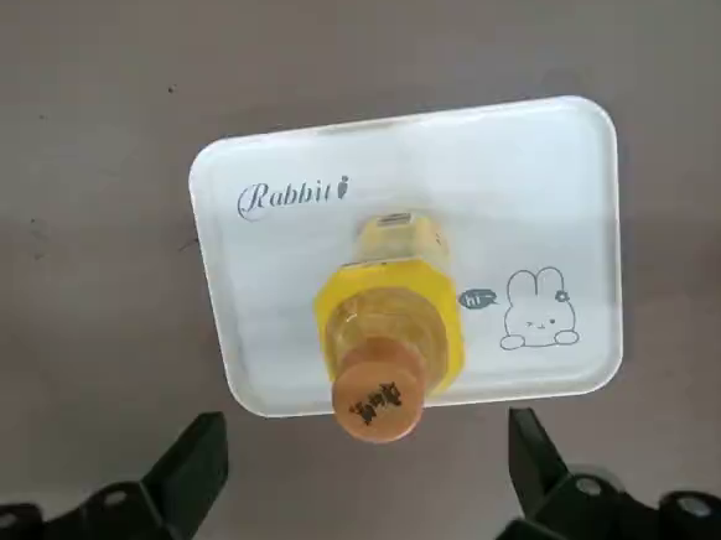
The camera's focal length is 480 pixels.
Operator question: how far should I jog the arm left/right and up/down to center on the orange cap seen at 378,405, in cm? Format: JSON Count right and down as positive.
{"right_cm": 0.3, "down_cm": -0.5}

